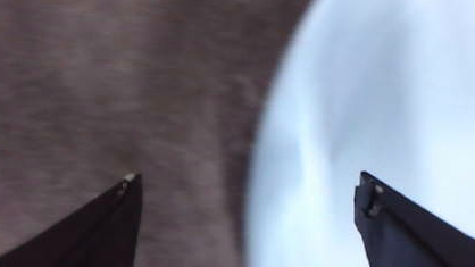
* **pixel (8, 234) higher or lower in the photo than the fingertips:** lower
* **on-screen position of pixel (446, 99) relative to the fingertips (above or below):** above
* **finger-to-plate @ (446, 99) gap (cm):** 7.3
